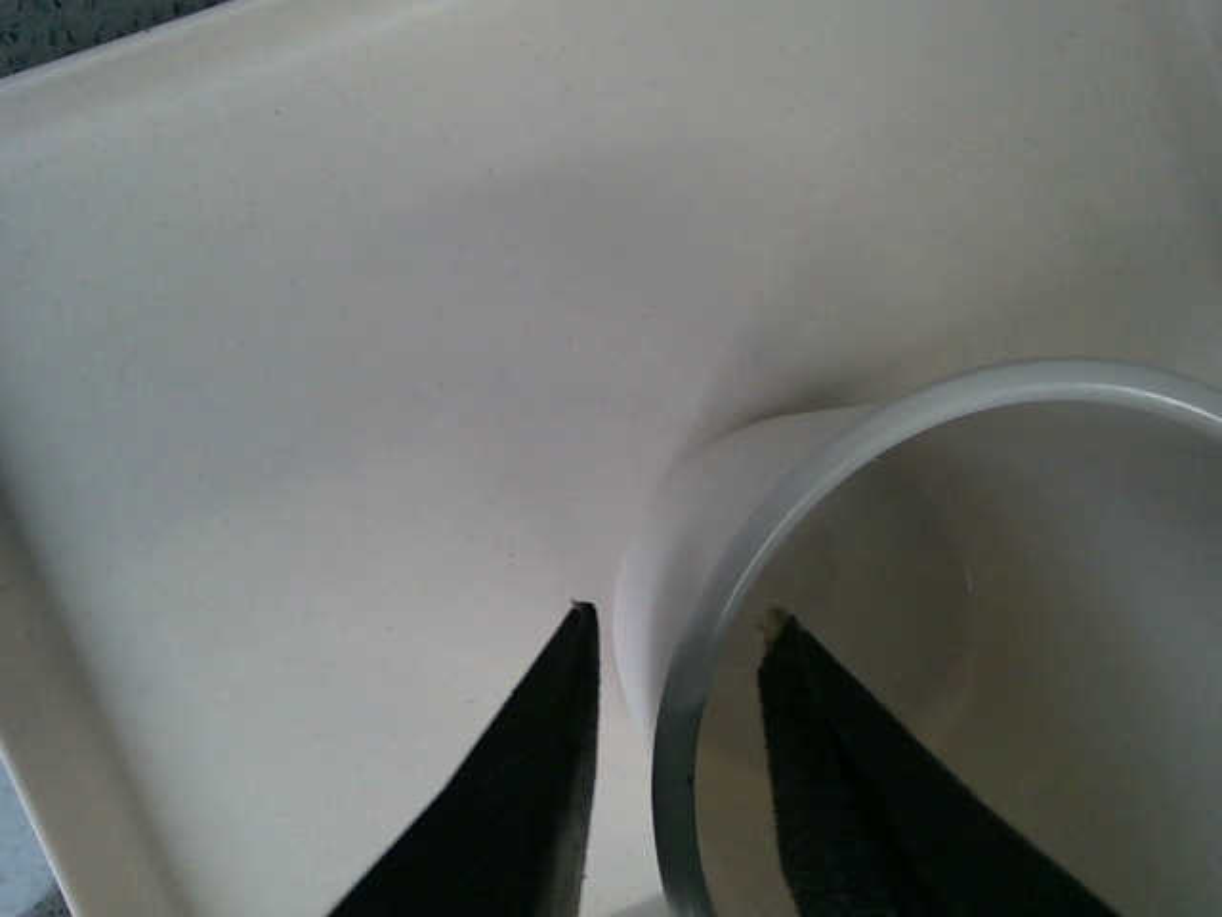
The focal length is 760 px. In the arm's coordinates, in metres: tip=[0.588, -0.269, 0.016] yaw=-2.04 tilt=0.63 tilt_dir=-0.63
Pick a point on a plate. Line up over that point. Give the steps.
Plate: at (384, 287)
Going straight down, the gripper lands at: (675, 630)
Error right in the image ≈ -0.051 m
Error up in the image ≈ 0.065 m
Image right, in the arm's axes = (cos(yaw), sin(yaw)) = (cos(-2.04), sin(-2.04)) = (-0.452, -0.892)
Image up, in the arm's axes = (-sin(yaw), cos(yaw)) = (0.892, -0.452)
Move = error right × image right + error up × image up = -0.051 × (-0.452, -0.892) + 0.065 × (0.892, -0.452) = (0.081, 0.016) m
New position = tip + move = (0.588, -0.269) + (0.081, 0.016) = (0.669, -0.253) m
Distance to move = √(0.081² + 0.016²) = 0.083 m
Lined up before moving (within 0.02 m)? 0.083 ≥ 0.02, so no
